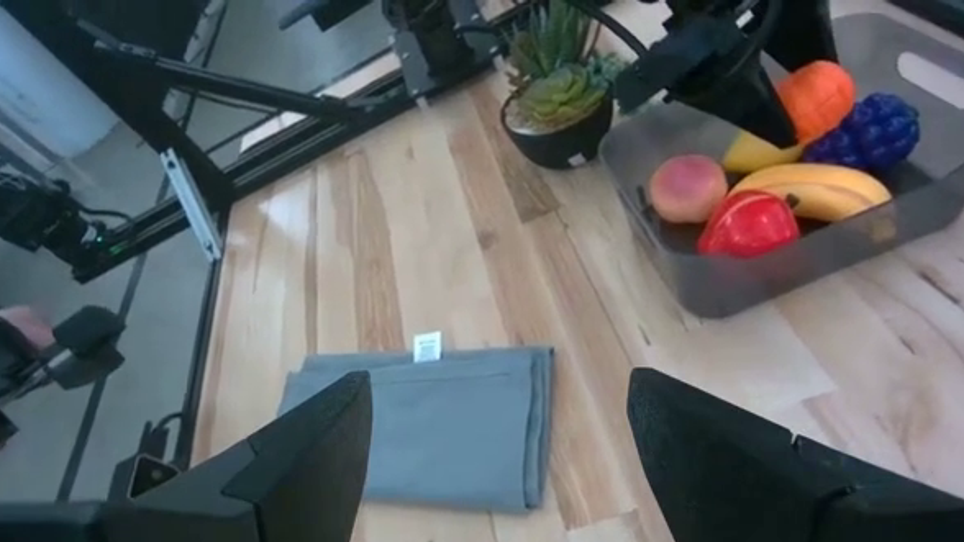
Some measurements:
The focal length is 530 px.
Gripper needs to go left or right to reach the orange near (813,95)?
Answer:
right
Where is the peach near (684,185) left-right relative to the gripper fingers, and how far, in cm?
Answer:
15.4 centimeters to the right
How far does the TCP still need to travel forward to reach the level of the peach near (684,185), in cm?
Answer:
28.7 centimeters
